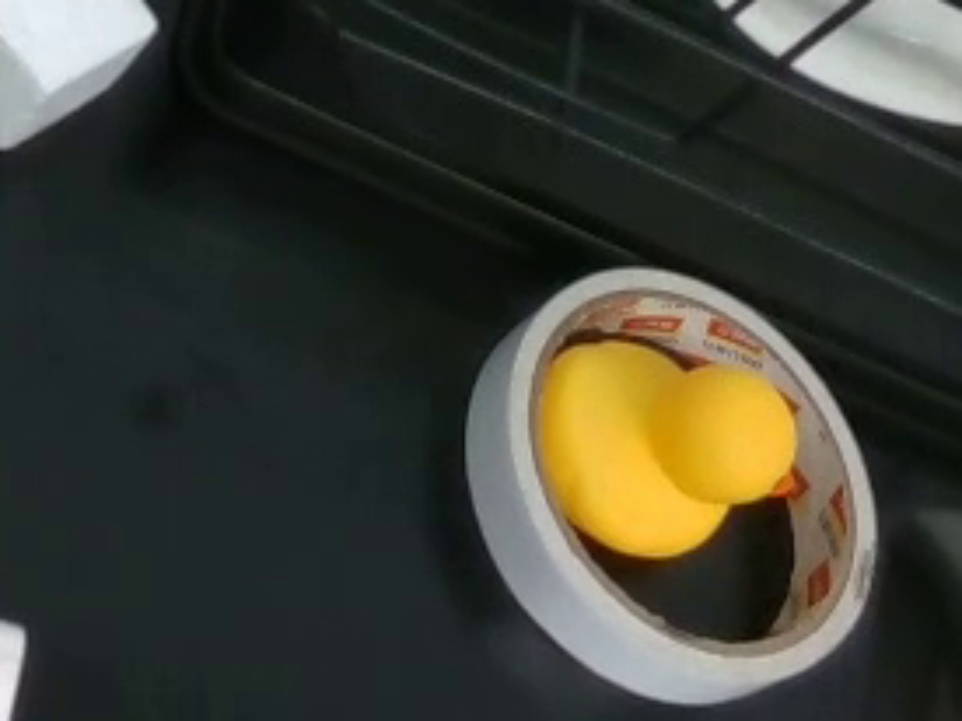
> Is the yellow rubber duck seen at 648,446 wider than 0.1 m in width?
(1) No
(2) Yes
1
> Going by the photo, to move the white block seen at 36,19 to where the yellow rubber duck seen at 648,446 is, would you go right or left?
(1) right
(2) left
1
> in the photo, does the white block seen at 36,19 have to go down or up to get to the yellow rubber duck seen at 648,446?
(1) down
(2) up
1
